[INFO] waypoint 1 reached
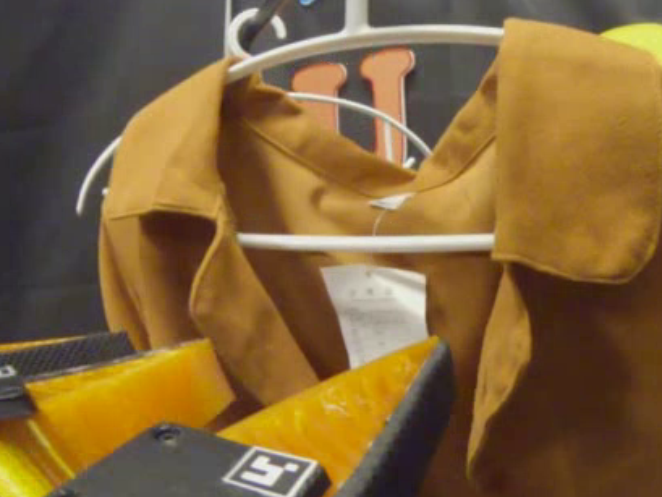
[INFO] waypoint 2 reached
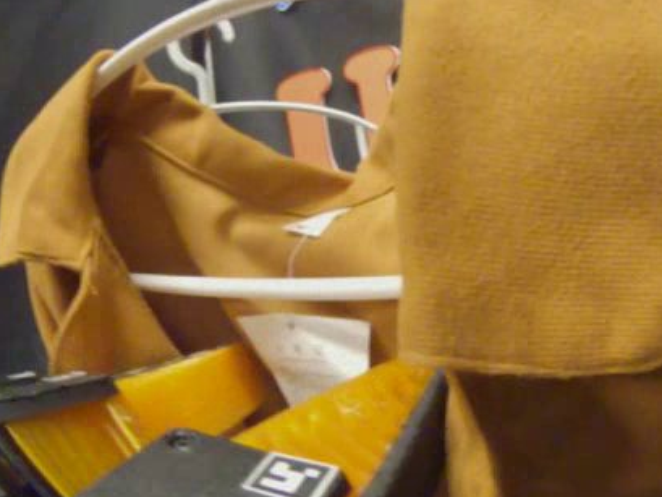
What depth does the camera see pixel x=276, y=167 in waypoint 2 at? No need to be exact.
20 cm
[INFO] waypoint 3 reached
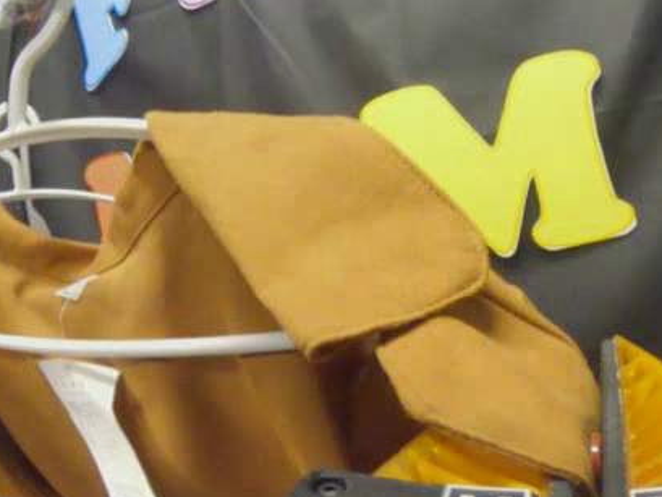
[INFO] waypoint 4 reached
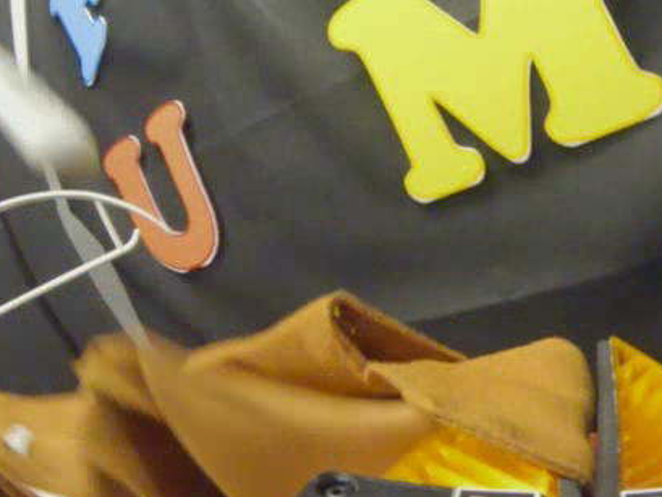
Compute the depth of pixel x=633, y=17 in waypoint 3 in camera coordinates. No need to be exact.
56 cm
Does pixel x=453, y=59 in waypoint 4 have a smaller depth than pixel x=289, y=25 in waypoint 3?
yes
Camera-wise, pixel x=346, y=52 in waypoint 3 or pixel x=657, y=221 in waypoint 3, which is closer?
pixel x=657, y=221 in waypoint 3
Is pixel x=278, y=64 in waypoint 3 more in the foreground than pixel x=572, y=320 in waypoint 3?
no
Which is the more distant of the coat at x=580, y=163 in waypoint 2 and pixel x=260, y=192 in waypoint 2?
pixel x=260, y=192 in waypoint 2
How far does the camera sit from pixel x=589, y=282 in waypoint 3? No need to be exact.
66 cm
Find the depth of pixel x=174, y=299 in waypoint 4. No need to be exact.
102 cm
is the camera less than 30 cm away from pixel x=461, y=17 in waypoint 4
no
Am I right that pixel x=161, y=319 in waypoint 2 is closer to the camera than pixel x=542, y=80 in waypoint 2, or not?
no
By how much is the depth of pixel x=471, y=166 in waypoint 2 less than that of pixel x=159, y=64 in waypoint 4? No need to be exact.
75 cm
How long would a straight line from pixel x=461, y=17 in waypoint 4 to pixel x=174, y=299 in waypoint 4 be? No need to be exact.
80 cm
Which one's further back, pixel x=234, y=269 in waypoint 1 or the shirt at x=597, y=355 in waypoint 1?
pixel x=234, y=269 in waypoint 1
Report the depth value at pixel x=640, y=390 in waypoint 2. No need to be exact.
11 cm
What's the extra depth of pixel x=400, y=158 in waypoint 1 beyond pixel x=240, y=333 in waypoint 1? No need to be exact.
69 cm
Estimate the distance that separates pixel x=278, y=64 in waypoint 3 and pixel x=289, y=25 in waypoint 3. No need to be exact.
8 cm
